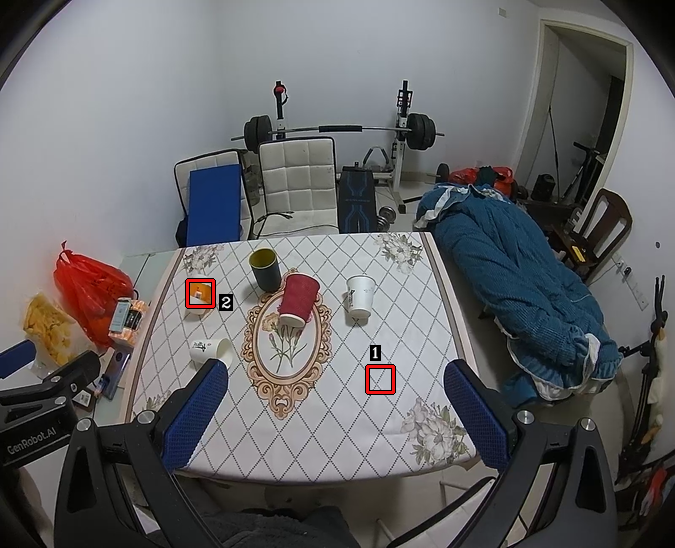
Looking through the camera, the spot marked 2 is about 0.600 meters away.
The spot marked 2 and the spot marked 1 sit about 0.481 meters from each other.
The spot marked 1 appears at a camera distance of 0.525 meters.
